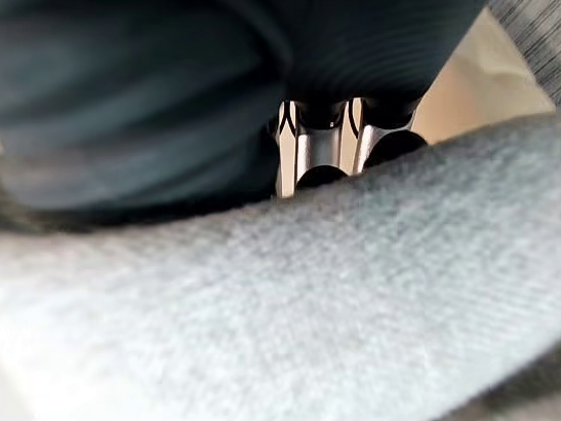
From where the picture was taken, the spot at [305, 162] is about 0.14 m away.
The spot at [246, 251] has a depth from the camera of 0.06 m.
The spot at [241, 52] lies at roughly 0.05 m from the camera.
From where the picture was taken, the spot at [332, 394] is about 0.06 m away.
